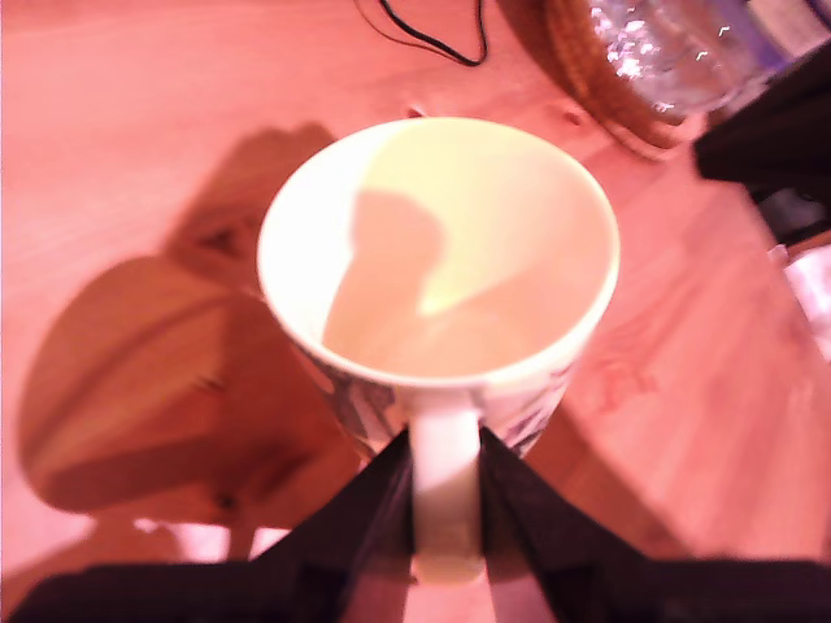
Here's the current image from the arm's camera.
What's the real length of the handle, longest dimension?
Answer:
Best guess, 3.8 cm.
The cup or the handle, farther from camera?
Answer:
That would be the cup.
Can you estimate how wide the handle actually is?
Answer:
Maybe 1.3 cm.
